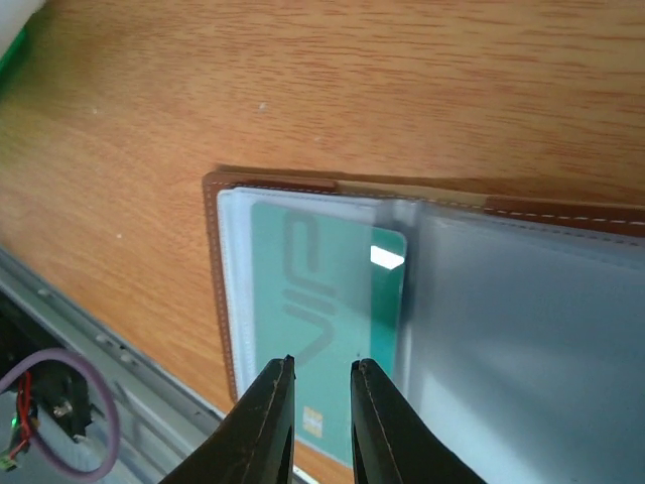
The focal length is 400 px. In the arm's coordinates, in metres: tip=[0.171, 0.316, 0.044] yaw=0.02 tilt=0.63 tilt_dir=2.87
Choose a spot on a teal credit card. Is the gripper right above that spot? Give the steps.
Teal credit card: at (328, 272)
Spot straight below the gripper: (370, 337)
Offset right in the picture: about -0.015 m
Offset up in the picture: about 0.016 m
Picture right, in the arm's axes = (cos(yaw), sin(yaw)) = (cos(0.02), sin(0.02)) = (1.000, 0.020)
Picture up, in the arm's axes = (-sin(yaw), cos(yaw)) = (-0.020, 1.000)
Move = offset right * picture right + offset up * picture up = -0.015 * (1.000, 0.020) + 0.016 * (-0.020, 1.000) = (-0.015, 0.016) m
Goal = tip + move = (0.171, 0.316) + (-0.015, 0.016) = (0.156, 0.332) m
Distance to move = sqrt((-0.015)^2 + 0.016^2) = 0.022 m
Lined up (within 0.02 m)? 0.022 >= 0.02, so no
